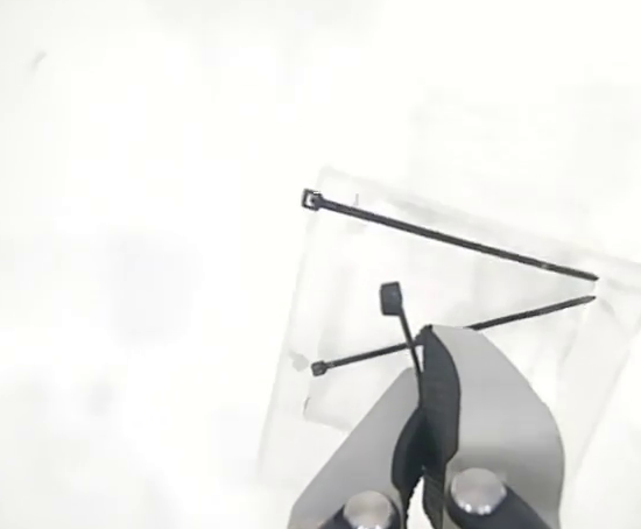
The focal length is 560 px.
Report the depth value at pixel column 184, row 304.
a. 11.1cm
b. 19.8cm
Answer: b
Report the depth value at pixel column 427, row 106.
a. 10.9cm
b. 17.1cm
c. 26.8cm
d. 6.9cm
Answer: b
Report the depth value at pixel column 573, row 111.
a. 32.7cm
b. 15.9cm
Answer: b
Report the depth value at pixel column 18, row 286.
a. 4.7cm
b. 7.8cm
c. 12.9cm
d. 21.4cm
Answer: d
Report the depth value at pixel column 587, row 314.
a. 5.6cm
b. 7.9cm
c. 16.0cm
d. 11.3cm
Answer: c
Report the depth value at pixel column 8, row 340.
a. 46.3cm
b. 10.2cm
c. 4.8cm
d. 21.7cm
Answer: d
